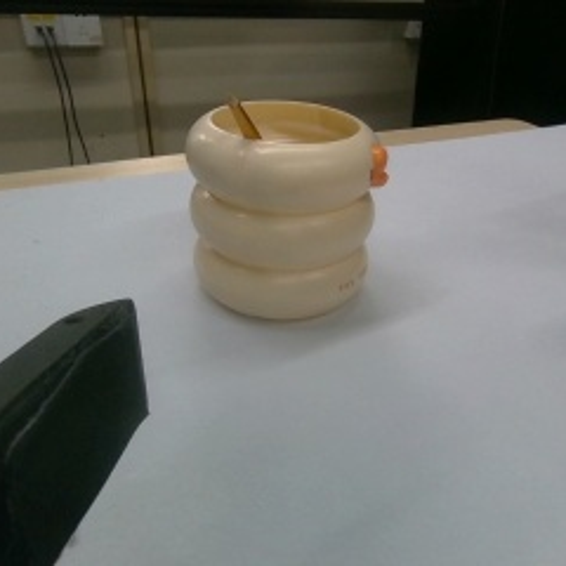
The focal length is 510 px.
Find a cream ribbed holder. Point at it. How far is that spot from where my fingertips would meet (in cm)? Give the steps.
Where the fingertips would meet: at (382, 312), depth ~ 11.2 cm
Cream ribbed holder: at (281, 203), depth ~ 23.9 cm
Forward = object depth - fingertip depth = 23.9 - 11.2 = 12.7 cm
Right of the fingertips ~ -3.5 cm
Down from the fingertips ~ -4.3 cm
Straight-line distance = sqrt(forward**2 + right**2 + down**2) = sqrt(12.7**2 + (-3.5)**2 + (-4.3)**2) = 13.9 cm
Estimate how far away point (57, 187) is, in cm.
40.0
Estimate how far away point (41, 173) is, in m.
0.470
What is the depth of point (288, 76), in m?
1.609
